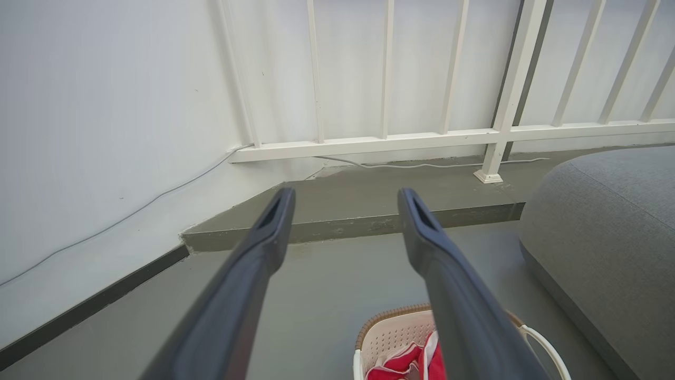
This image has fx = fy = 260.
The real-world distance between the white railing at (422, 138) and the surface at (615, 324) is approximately 58 cm.
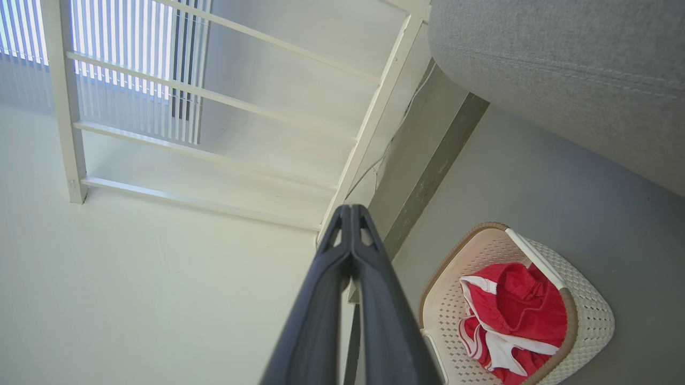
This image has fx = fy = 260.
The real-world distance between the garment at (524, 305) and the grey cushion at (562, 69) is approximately 36 cm.
